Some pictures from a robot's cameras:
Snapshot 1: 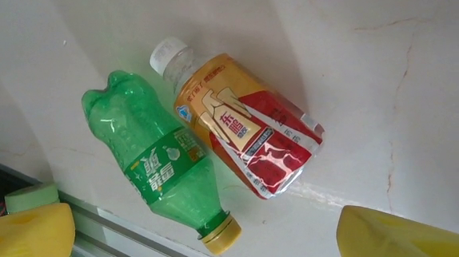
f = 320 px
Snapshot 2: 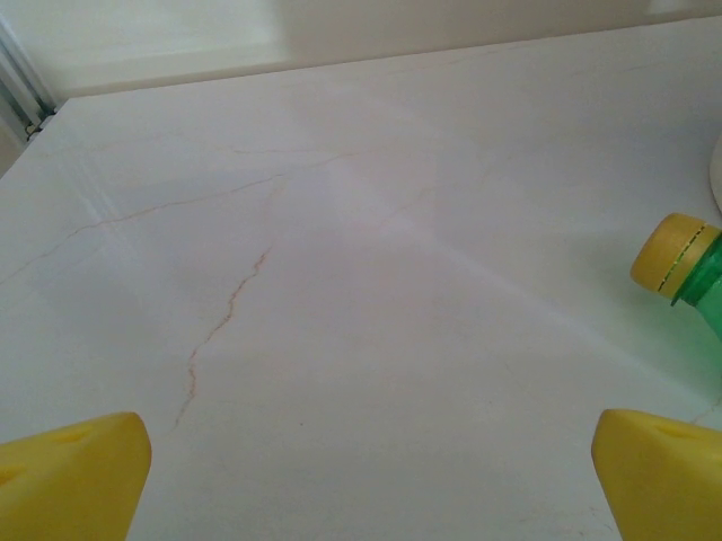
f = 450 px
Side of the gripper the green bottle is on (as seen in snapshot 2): right
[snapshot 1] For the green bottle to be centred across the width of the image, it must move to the right.
